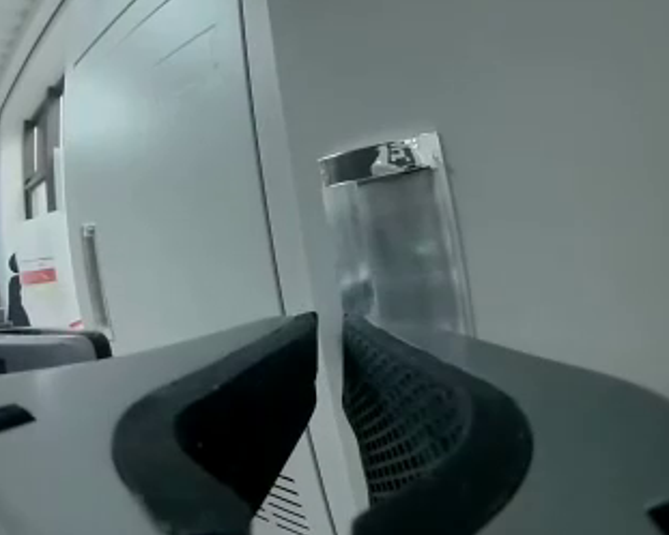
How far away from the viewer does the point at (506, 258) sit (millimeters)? around 98 mm
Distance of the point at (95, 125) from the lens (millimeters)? around 233 mm
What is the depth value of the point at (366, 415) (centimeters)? around 10.3 cm
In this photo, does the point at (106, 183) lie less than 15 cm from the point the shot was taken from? no
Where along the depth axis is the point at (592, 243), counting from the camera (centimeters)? around 8.6 cm
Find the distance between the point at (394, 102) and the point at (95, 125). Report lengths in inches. around 10.9 in
